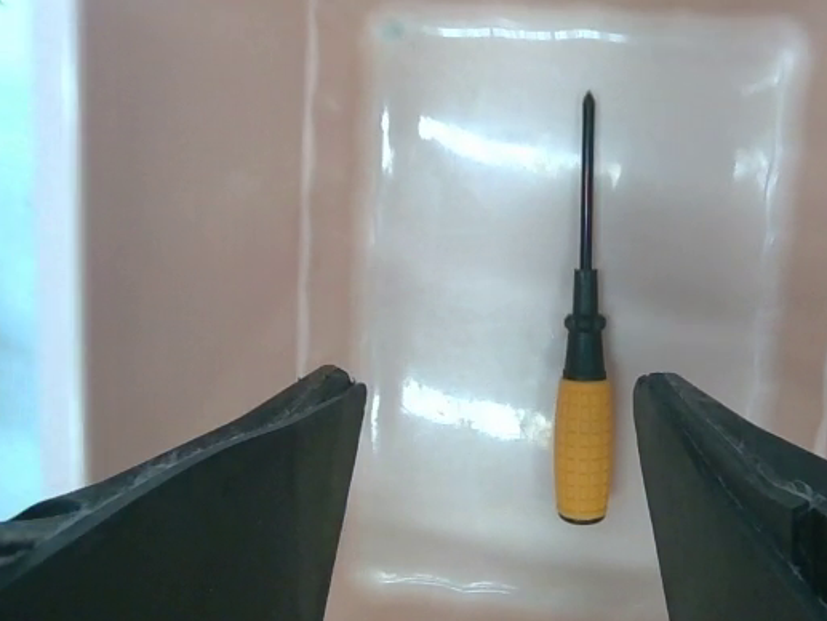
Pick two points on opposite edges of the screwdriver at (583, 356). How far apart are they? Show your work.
Real span ≈ 16.0 cm
Opposite edges: (583, 100), (583, 524)
Span in the image = 524 - 100 = 424 px
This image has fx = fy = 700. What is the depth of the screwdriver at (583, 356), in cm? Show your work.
Depth = focal length * real span / span in the image = 700 * 16.0 / 424 = 26.4 cm
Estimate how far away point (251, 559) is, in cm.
8.9
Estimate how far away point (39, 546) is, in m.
0.054
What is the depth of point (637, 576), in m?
0.285
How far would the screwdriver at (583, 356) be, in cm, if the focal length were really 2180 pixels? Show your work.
Depth = focal length * real span / span in the image = 2180 * 16.0 / 424 = 82.3 cm
